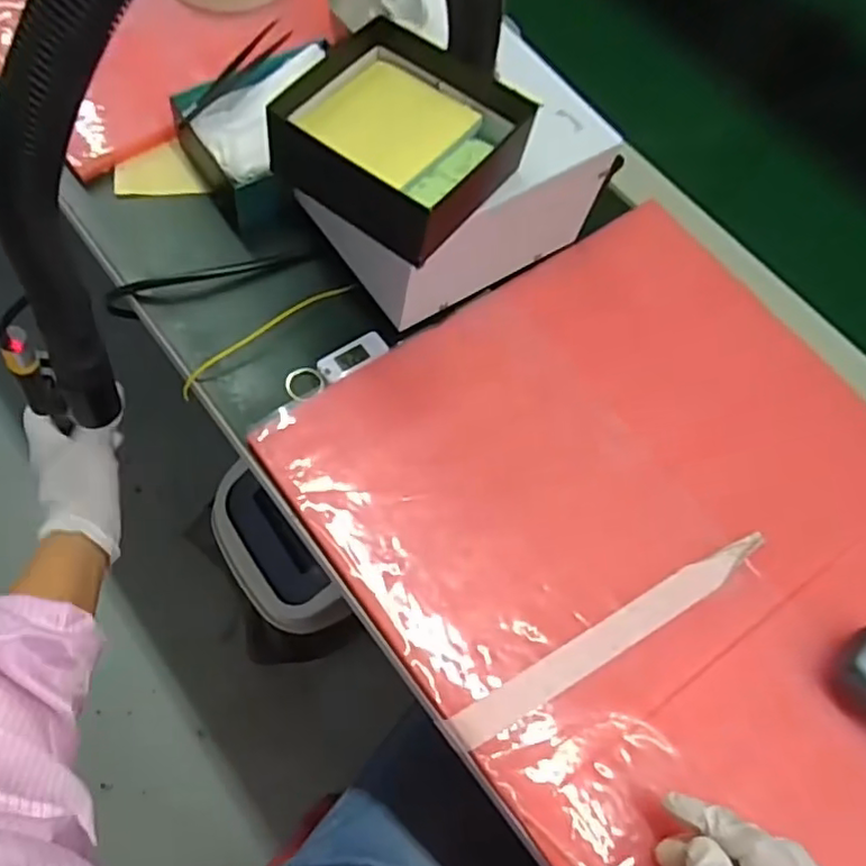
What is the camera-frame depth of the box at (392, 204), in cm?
36.4
